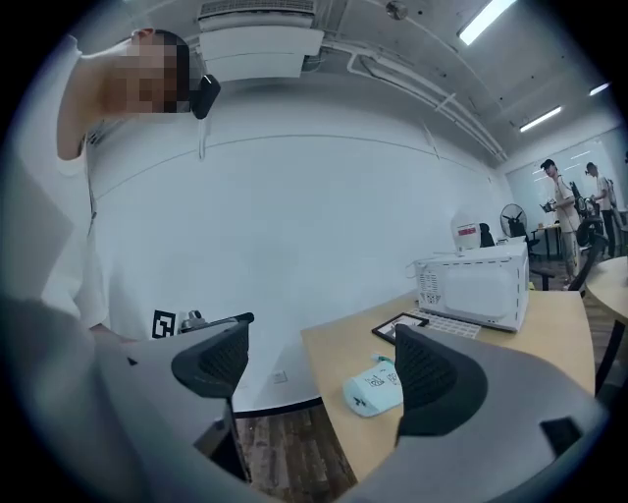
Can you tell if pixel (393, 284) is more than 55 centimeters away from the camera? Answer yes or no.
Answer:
yes
